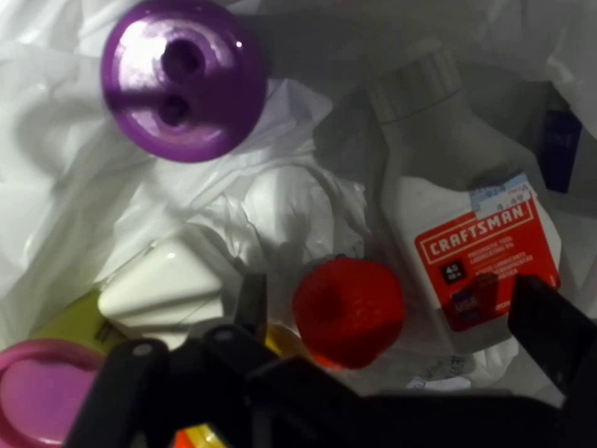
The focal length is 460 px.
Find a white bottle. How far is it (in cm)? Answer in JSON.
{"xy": [464, 149], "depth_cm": 15.9}
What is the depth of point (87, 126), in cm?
13.6
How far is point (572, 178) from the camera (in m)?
0.162
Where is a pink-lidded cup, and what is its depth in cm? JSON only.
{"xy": [38, 394], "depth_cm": 15.6}
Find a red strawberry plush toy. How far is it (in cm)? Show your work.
Position in the image: (349, 314)
Opposite edges: (332, 259), (369, 364)
Apparent size = sqrt((369 - 332)**2 + (364 - 259)**2) = 111 px
True size ~ 4.3 cm
Depth = focal length * true size / apparent size = 460 * 4.3 / 111 = 17.8 cm
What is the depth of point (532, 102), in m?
0.177
